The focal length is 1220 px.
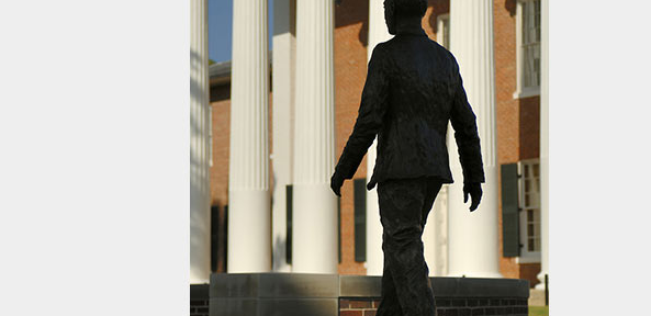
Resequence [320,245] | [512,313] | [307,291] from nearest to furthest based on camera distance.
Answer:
1. [307,291]
2. [512,313]
3. [320,245]

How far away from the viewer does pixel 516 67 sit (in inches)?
994

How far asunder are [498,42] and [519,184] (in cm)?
313

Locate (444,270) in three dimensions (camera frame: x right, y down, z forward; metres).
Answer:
(2.48, 2.35, 25.38)

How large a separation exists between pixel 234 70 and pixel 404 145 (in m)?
17.6

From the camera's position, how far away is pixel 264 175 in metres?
24.7

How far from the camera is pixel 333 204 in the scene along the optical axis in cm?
2239

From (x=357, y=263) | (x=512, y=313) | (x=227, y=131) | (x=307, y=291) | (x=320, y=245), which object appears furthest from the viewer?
(x=227, y=131)

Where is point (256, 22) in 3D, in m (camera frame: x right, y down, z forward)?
(-1.40, -2.74, 24.63)

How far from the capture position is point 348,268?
1149 inches

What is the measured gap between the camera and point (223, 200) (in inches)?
1375

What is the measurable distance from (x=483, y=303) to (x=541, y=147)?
6999 mm

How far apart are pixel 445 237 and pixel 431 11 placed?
5.15 m

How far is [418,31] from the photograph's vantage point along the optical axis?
7.72 m

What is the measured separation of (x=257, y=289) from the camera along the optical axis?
12959 millimetres

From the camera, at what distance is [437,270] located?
82.1 feet

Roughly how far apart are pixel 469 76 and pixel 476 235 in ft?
8.31

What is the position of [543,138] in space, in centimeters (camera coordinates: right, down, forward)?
(401, -35, 2221)

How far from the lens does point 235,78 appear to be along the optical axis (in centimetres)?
2486

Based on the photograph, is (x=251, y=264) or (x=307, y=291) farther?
(x=251, y=264)

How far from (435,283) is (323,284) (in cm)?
219

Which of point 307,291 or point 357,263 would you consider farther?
point 357,263
